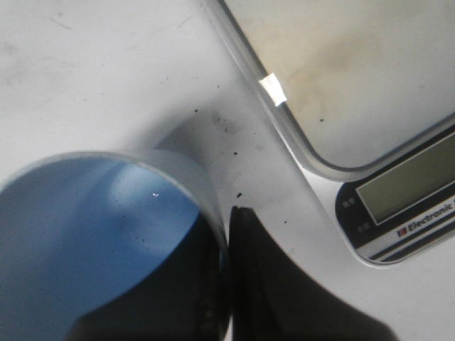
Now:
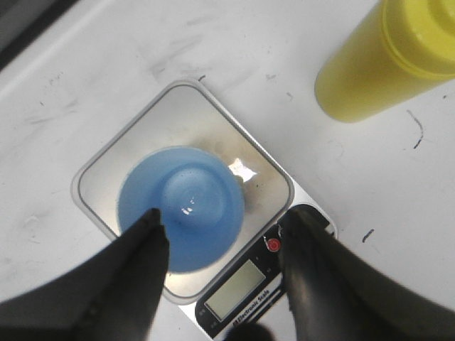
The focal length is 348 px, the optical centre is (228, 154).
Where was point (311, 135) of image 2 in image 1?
out of view
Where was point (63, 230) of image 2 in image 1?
[116, 15]
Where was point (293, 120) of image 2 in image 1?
out of view
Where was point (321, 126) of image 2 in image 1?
out of view
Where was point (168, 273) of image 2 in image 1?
[318, 116]
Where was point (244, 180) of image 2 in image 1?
out of view
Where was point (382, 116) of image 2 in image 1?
out of view
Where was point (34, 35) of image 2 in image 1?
out of view
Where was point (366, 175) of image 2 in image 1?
out of view
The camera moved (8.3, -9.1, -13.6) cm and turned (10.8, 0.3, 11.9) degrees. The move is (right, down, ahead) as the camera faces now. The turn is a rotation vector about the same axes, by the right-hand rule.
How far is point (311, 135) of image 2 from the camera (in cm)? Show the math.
Match in image 1: out of view, so can't triangulate
Depth ≈ 32.3 cm
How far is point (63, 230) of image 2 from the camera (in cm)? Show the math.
Match in image 1: (116, 15)
Lens distortion: small
Without the rotation = (116, 15) rotated by (-10.8, -0.3, -11.9) degrees = (101, 110)
Disparity in y = 110 − 230 = -120 px
Pixels from centre = 110 − 154 = -44 px
Depth = (focal length × move down − pixels from centre × move ahead) / disparity = (348 × (-9.1) − (-44) × (-13.6)) / (-120) = (-3166.8 − 598.4) / (-120) = -3765.2 / (-120) = 31.4 cm
